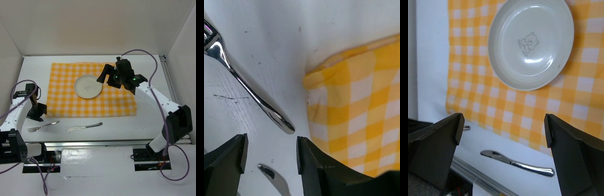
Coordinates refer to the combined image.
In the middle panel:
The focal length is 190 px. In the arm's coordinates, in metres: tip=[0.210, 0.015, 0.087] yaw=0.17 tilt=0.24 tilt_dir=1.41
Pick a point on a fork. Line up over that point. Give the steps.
Fork: at (237, 80)
Spot straight below the gripper: (267, 89)
Gap right in the picture ≈ -0.032 m
Gap up in the picture ≈ 0.011 m
Picture right, in the arm's axes = (cos(yaw), sin(yaw)) = (cos(0.17), sin(0.17)) = (0.986, 0.169)
Picture up, in the arm's axes = (-sin(yaw), cos(yaw)) = (-0.169, 0.986)
Move = gap right · picture right + gap up · picture up = -0.032 · (0.986, 0.169) + 0.011 · (-0.169, 0.986) = (-0.033, 0.005) m
Target = tip + move = (0.210, 0.015) + (-0.033, 0.005) = (0.177, 0.020) m
Distance to move = √((-0.033)² + 0.005²) = 0.033 m
Lined up before moving (within 0.02 m)? 0.033 ≥ 0.02, so no
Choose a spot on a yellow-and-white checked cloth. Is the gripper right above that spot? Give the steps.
Yellow-and-white checked cloth: at (370, 102)
Spot straight below the gripper: (267, 89)
Gap right in the picture ≈ 0.111 m
Gap up in the picture ≈ -0.007 m
Picture right, in the arm's axes = (cos(yaw), sin(yaw)) = (cos(0.17), sin(0.17)) = (0.986, 0.169)
Picture up, in the arm's axes = (-sin(yaw), cos(yaw)) = (-0.169, 0.986)
Move = gap right · picture right + gap up · picture up = 0.111 · (0.986, 0.169) + (-0.007) · (-0.169, 0.986) = (0.111, 0.012) m
Target = tip + move = (0.210, 0.015) + (0.111, 0.012) = (0.321, 0.027) m
Distance to move = √(0.111² + 0.012²) = 0.112 m
Lined up (within 0.02 m)? 0.112 ≥ 0.02, so no
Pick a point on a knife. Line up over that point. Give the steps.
Knife: at (278, 182)
Spot straight below the gripper: (267, 89)
Gap right in the picture ≈ 0.014 m
Gap up in the picture ≈ -0.180 m
Picture right, in the arm's axes = (cos(yaw), sin(yaw)) = (cos(0.17), sin(0.17)) = (0.986, 0.169)
Picture up, in the arm's axes = (-sin(yaw), cos(yaw)) = (-0.169, 0.986)
Move = gap right · picture right + gap up · picture up = 0.014 · (0.986, 0.169) + (-0.180) · (-0.169, 0.986) = (0.044, -0.175) m
Target = tip + move = (0.210, 0.015) + (0.044, -0.175) = (0.254, -0.160) m
Distance to move = √(0.044² + (-0.175)²) = 0.180 m
Lined up before moving (within 0.02 m)? 0.180 ≥ 0.02, so no
